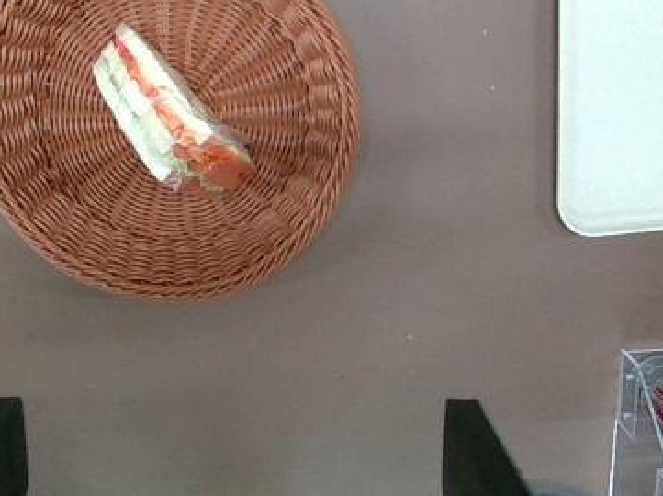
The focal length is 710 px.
Relative to the TCP, is the round brown wicker basket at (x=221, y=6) off to the right?
No.
In the gripper frame, what's the up/down move from the current aim to the round brown wicker basket?
Up: 122 mm.
Report the distance the round brown wicker basket lies ahead of the fingertips along the gripper's heading.
419 mm.
